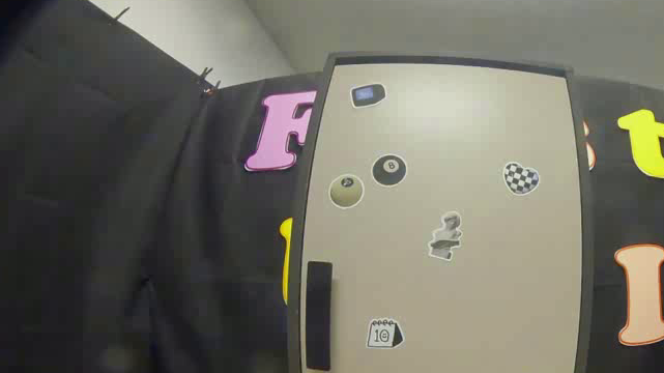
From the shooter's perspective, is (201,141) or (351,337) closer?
(351,337)

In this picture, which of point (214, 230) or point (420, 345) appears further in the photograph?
point (214, 230)

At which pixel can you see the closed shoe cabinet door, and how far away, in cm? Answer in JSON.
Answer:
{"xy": [444, 283], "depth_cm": 36.6}

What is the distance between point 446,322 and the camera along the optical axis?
1.142 feet

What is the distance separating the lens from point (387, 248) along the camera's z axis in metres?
0.40

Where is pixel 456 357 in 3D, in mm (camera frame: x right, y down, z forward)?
(138, 235, 329)

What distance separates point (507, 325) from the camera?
324 mm

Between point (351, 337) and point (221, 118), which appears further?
point (221, 118)

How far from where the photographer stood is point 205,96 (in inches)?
53.50

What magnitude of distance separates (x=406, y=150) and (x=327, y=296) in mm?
240

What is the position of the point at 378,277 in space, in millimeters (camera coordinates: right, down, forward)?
(55, 126, 393)

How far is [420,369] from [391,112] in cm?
40.1

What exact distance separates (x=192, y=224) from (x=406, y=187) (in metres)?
0.88

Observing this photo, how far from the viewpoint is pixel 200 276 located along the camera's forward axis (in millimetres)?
993

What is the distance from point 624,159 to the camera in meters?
0.72

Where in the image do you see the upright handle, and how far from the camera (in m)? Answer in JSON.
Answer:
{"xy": [318, 315], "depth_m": 0.388}

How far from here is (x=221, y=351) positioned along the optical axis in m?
0.88

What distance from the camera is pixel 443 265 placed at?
374 millimetres

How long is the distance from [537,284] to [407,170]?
0.779 ft
